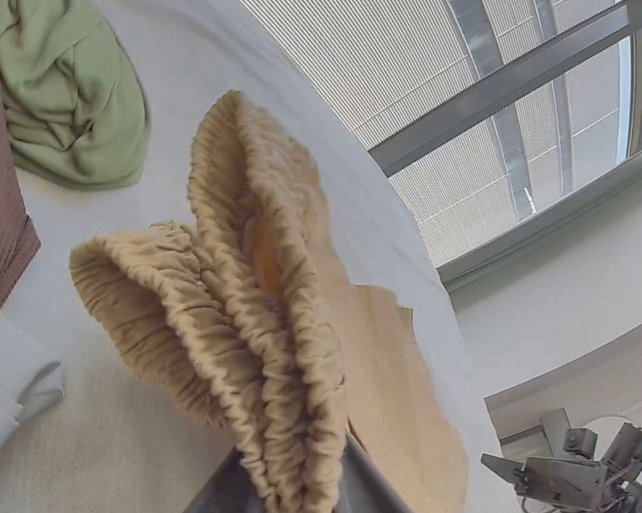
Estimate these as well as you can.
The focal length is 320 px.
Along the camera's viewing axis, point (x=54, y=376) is 0.09 meters out.
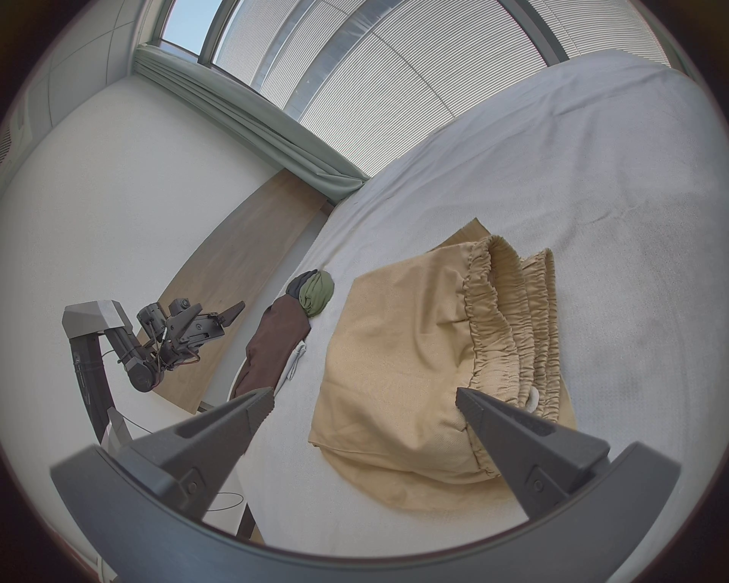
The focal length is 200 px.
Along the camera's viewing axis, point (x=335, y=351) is 0.23 meters out.
